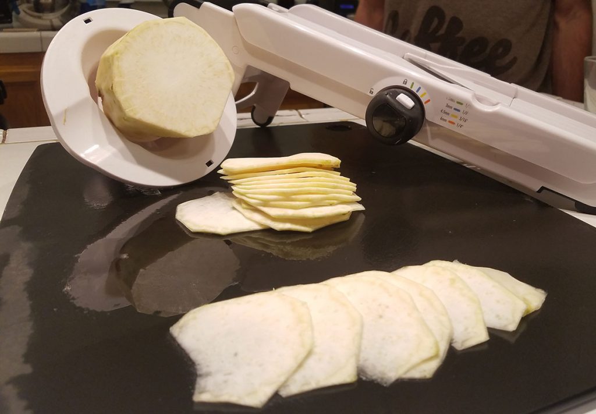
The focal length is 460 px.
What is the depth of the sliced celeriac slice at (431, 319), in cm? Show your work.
Edges: (391, 272), (429, 378)
True size ≈ 5.0 cm
Size in the image = sqrt((429 - 391)^2 + (378 - 272)^2) = 113 px
Distance from the camera = focal length * true size / size in the image = 460 * 5.0 / 113 = 20.4 cm
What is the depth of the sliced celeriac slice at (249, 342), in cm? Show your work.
Edges: (169, 331), (312, 331)
True size ≈ 5.8 cm
Size in the image = 312 - 169 = 143 px
Distance from the camera = focal length * true size / size in the image = 460 * 5.8 / 143 = 18.7 cm
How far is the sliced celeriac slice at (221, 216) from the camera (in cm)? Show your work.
Edges: (176, 208), (265, 227)
True size ≈ 5.5 cm
Size in the image = sqrt((265 - 176)^2 + (227 - 208)^2) = 91 px
Distance from the camera = focal length * true size / size in the image = 460 * 5.5 / 91 = 27.8 cm
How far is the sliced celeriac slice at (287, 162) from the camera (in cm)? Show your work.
Edges: (220, 166), (340, 159)
True size ≈ 7.6 cm
Size in the image = sqrt((340 - 220)^2 + (166 - 159)^2) = 120 px
Distance from the camera = focal length * true size / size in the image = 460 * 7.6 / 120 = 29.1 cm
